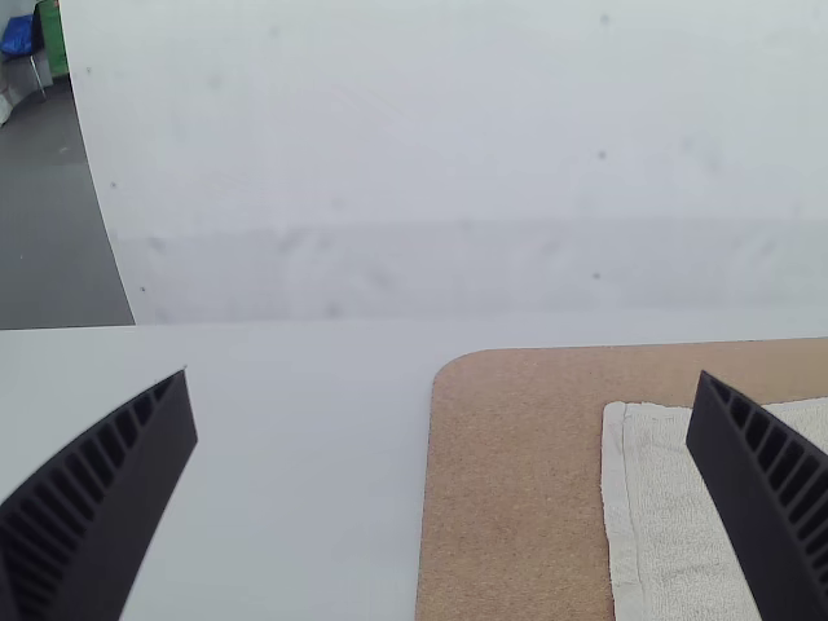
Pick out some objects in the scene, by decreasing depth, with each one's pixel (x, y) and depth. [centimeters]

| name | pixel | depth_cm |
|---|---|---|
| brown mat | [514, 531] | 34.8 |
| white cloth | [672, 558] | 32.2 |

